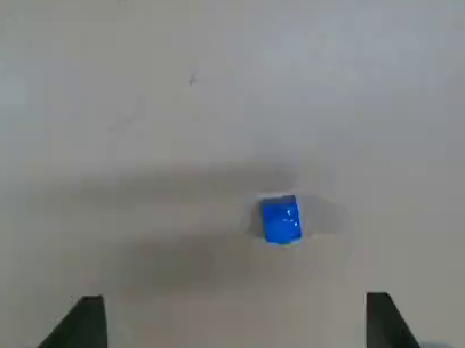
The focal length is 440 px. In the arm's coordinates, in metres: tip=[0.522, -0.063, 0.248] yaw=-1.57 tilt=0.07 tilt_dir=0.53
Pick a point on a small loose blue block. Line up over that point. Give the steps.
Small loose blue block: pixel (281, 220)
Going straight down, the gripper lands at: (266, 188)
Error right in the picture: about 0.014 m
Error up in the picture: about -0.020 m
Picture right, in the arm's axes = (cos(yaw), sin(yaw)) = (cos(-1.57), sin(-1.57)) = (0.001, -1.000)
Picture up, in the arm's axes = (-sin(yaw), cos(yaw)) = (1.000, 0.001)
Move = error right * picture right + error up * picture up = 0.014 * (0.001, -1.000) + (-0.020) * (1.000, 0.001) = (-0.020, -0.014) m
Goal = tip + move = (0.522, -0.063) + (-0.020, -0.014) = (0.502, -0.077) m
Distance to move = sqrt((-0.020)^2 + (-0.014)^2) = 0.024 m
Lined up already (within 0.02 m)? 0.024 >= 0.02, so no
